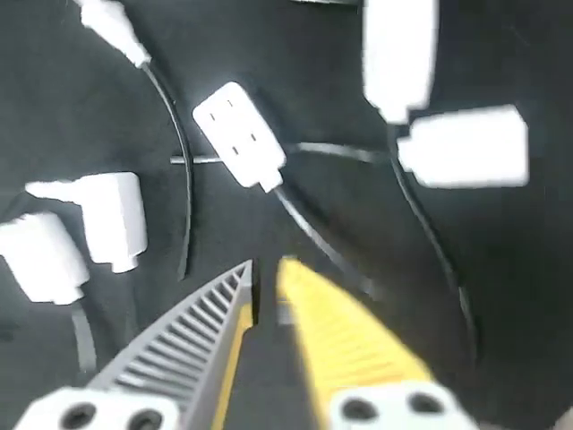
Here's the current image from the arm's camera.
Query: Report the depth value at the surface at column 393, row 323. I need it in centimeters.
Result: 22.8 cm
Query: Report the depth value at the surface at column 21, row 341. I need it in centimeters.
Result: 25.9 cm
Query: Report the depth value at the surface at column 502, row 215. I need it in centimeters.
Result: 21.6 cm
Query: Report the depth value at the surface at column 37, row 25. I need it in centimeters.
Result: 24.1 cm
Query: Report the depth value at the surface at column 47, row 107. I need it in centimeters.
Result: 24.4 cm
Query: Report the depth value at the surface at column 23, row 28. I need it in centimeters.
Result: 24.2 cm
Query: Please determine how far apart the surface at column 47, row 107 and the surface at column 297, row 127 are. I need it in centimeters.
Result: 15.0 cm
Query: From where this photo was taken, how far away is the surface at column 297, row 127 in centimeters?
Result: 22.5 cm
